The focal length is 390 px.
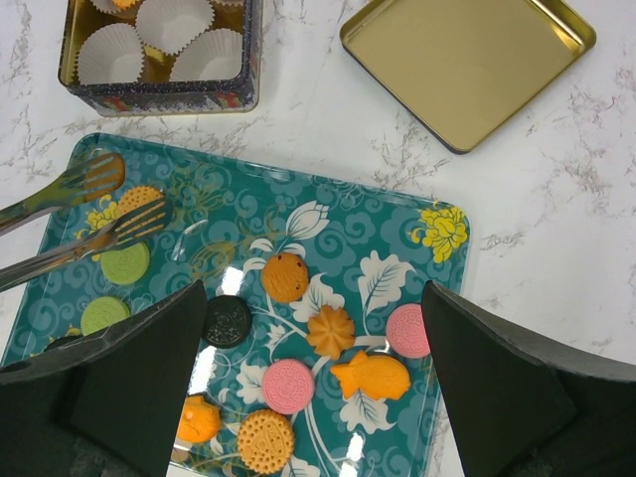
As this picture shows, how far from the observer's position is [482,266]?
0.337 meters

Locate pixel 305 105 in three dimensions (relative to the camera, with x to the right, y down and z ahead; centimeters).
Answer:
(-1.0, -12.9, 37.5)

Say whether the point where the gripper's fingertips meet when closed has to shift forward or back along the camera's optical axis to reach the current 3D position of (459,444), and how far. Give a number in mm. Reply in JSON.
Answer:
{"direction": "back", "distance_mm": 36}

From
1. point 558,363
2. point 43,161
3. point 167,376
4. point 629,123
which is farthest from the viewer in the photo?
point 43,161

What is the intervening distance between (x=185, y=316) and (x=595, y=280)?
0.345 m

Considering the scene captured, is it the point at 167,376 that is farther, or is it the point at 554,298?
the point at 554,298

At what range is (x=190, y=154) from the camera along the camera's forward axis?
0.363m

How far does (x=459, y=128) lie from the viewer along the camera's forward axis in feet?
1.168

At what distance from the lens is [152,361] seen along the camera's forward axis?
103 millimetres

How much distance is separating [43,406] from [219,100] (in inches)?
13.28

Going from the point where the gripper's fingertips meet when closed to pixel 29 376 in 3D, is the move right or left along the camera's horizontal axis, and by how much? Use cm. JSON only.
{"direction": "left", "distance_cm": 4.9}

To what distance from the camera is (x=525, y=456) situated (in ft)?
0.253

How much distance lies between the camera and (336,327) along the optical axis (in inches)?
12.72

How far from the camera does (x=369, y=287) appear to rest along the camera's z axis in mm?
338

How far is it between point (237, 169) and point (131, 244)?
11.7cm

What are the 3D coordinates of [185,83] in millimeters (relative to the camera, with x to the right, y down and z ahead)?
(-113, -135, 334)

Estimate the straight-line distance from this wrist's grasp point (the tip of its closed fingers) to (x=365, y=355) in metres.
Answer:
0.187

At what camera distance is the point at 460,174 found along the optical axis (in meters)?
0.352

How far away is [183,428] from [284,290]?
5.47 inches

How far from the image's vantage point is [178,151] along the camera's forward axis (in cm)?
36.2

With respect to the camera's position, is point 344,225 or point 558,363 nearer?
point 558,363

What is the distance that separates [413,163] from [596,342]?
21.5cm

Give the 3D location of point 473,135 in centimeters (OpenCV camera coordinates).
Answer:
(14.4, -9.5, 35.4)

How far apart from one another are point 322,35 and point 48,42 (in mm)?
295

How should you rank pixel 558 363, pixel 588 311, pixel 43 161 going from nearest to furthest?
pixel 558 363 → pixel 588 311 → pixel 43 161

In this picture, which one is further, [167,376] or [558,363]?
[167,376]

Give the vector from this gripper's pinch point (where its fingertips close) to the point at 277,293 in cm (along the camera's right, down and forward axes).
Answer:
(-3.1, 2.6, 18.7)
